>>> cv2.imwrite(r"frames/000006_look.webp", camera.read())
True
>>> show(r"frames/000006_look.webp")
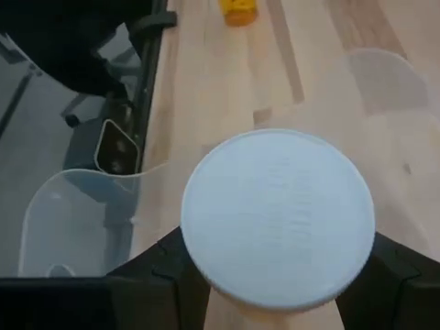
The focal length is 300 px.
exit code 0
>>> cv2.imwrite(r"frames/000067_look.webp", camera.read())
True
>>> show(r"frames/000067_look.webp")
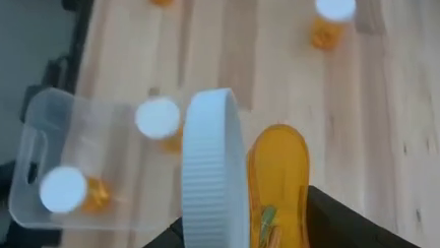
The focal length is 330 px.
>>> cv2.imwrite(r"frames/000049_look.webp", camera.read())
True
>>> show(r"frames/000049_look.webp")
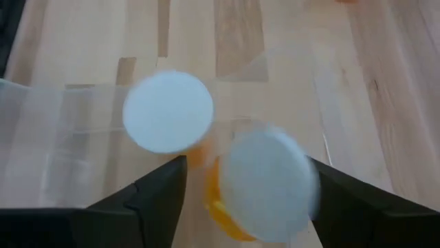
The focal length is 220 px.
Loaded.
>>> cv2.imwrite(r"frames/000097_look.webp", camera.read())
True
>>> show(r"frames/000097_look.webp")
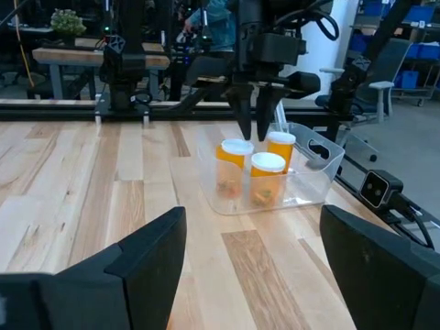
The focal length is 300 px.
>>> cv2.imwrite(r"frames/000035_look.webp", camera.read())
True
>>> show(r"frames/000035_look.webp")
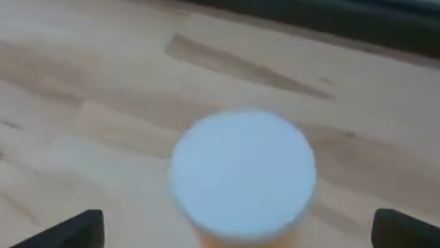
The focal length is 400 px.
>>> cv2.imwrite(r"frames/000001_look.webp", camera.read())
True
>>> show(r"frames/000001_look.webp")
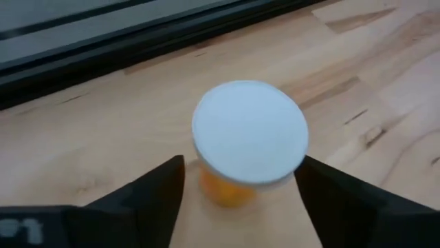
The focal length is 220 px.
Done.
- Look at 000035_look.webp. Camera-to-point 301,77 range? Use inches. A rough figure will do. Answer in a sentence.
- The z-distance from the camera to point 301,77 is 9 inches.
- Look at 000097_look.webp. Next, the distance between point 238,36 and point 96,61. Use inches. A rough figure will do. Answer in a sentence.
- The vector from point 238,36 to point 96,61 has a length of 65 inches.
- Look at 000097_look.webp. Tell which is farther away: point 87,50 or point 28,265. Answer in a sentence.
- Seen from the camera, of point 87,50 and point 28,265 the further one is point 87,50.
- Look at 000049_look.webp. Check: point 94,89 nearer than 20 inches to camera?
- Yes.
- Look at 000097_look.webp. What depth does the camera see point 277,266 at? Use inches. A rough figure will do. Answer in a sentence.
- The z-distance from the camera to point 277,266 is 13 inches.
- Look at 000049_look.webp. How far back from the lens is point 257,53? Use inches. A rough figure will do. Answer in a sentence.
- Point 257,53 sits 8 inches from the camera.
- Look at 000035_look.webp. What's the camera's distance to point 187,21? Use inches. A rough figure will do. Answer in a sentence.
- Point 187,21 sits 10 inches from the camera.
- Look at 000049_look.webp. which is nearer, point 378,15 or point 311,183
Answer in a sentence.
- Depth-wise, of point 378,15 and point 311,183, the nearer is point 311,183.
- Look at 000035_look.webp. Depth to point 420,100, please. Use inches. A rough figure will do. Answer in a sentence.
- The distance between the lens and point 420,100 is 8 inches.
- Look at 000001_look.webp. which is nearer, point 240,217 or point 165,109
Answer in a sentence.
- Of point 165,109 and point 240,217, the one nearer the lens is point 240,217.
